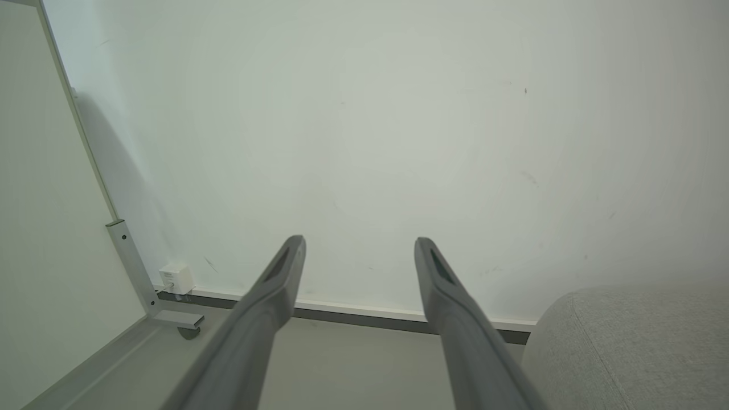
the point at (312, 170) distance to camera = 67 centimetres
the point at (204, 255) distance to camera = 89 centimetres
the point at (367, 298) distance to camera = 78 centimetres
the point at (668, 107) distance to camera = 44 centimetres
the point at (205, 200) distance to camera = 80 centimetres
the point at (576, 204) distance to camera = 54 centimetres
the point at (597, 125) observed depth = 48 centimetres
